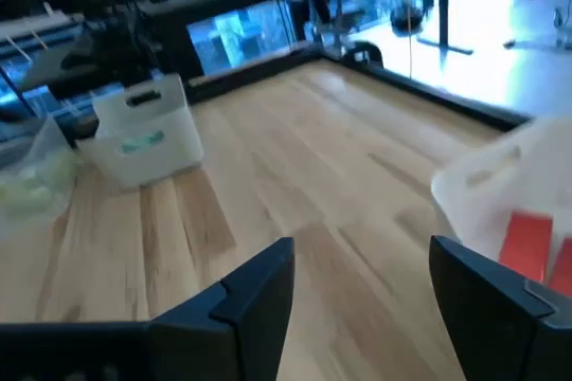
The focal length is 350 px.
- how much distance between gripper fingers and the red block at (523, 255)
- I'd put it at 7.2 in.
